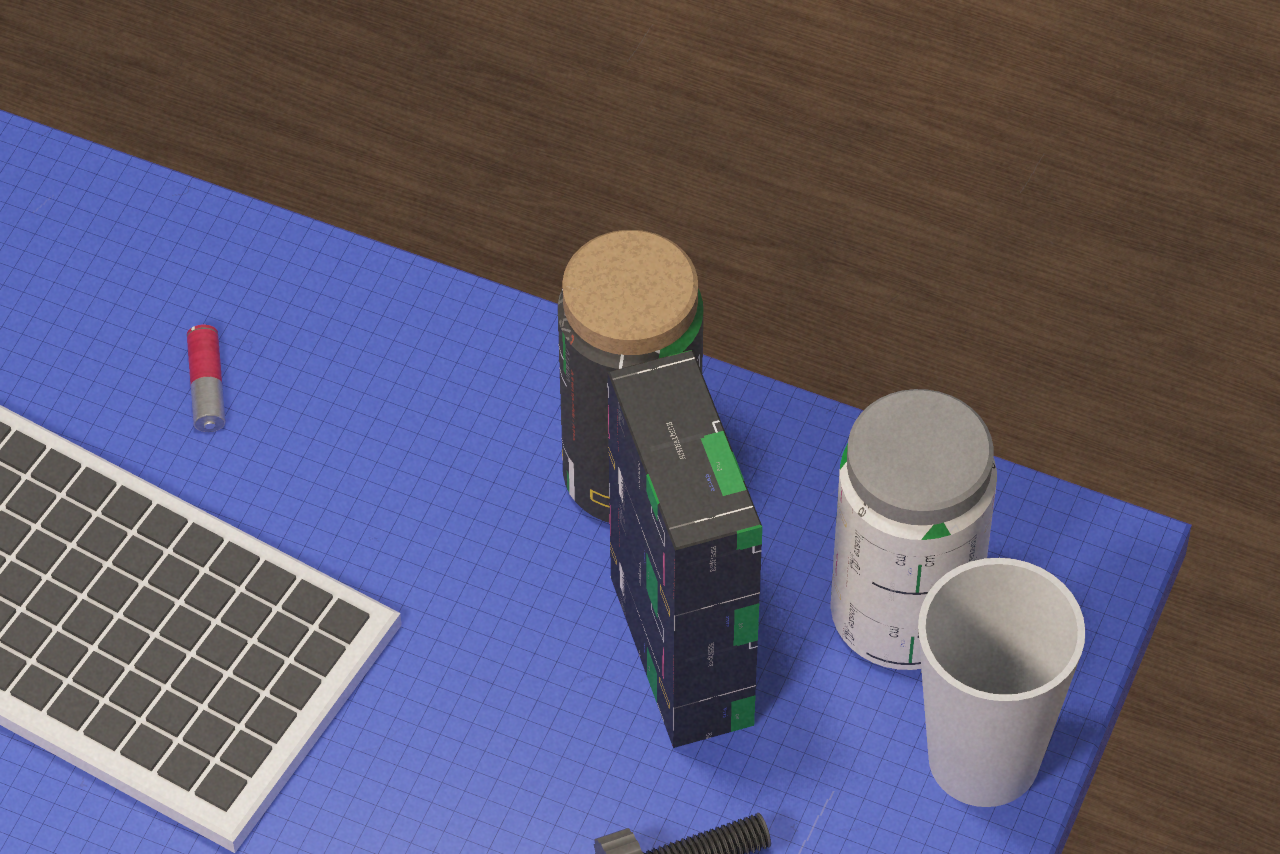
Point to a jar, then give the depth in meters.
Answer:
(907,517), 1.702 meters

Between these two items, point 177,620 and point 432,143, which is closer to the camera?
point 177,620

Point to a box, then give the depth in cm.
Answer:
[683,547], 165.0 cm

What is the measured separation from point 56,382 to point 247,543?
0.13 m

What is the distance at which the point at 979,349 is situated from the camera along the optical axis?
271.9 cm

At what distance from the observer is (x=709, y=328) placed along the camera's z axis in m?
2.73

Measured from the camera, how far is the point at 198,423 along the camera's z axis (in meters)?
1.87

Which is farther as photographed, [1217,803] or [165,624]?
[1217,803]

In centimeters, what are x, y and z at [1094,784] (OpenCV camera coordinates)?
(27.7, 21.8, 254.0)

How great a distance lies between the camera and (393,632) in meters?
1.81

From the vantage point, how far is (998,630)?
1743 millimetres

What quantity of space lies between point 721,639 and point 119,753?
26.4cm

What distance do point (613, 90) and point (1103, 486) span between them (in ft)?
1.47

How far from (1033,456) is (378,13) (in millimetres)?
567

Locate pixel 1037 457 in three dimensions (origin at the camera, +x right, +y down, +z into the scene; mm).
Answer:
(255, 20, 2672)

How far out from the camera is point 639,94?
111.66 inches

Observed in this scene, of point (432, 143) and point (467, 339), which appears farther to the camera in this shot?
point (432, 143)

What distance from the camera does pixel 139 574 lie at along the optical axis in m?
1.81

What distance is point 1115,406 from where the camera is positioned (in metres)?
2.69
